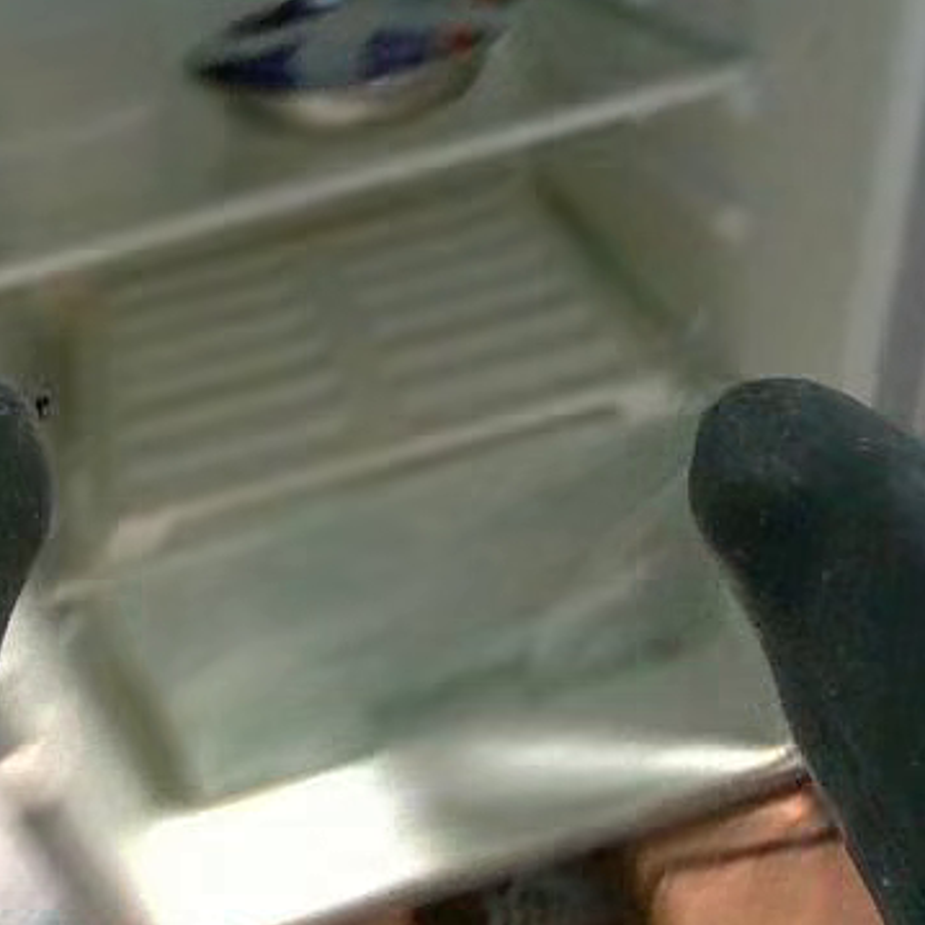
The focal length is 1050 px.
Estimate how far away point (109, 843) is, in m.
0.540
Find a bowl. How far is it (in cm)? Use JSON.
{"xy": [349, 42], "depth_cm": 49.1}
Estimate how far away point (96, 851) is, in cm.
52.2
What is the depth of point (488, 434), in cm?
53.6
